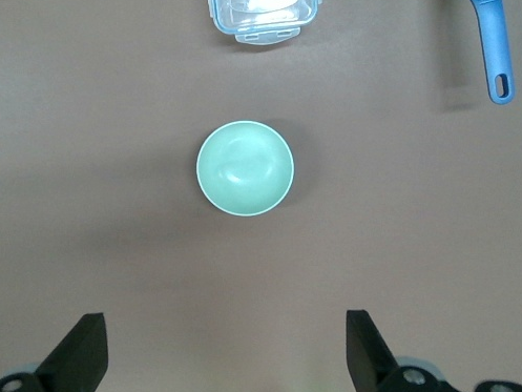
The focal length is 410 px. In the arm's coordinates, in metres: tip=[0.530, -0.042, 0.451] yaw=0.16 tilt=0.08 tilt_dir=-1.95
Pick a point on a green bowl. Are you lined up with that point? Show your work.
Green bowl: pixel (245, 159)
Where the gripper would land: (255, 156)
Error right in the picture ≈ -0.015 m
Error up in the picture ≈ -0.004 m
Picture right, in the arm's axes = (cos(yaw), sin(yaw)) = (cos(0.16), sin(0.16)) = (0.987, 0.159)
Picture up, in the arm's axes = (-sin(yaw), cos(yaw)) = (-0.159, 0.987)
Move = error right * picture right + error up * picture up = -0.015 * (0.987, 0.159) + (-0.004) * (-0.159, 0.987) = (-0.014, -0.006) m
Goal = tip + move = (0.530, -0.042) + (-0.014, -0.006) = (0.516, -0.048) m
Distance to move = sqrt((-0.014)^2 + (-0.006)^2) = 0.015 m
Lined up (within 0.02 m)? 0.015 < 0.02, so yes
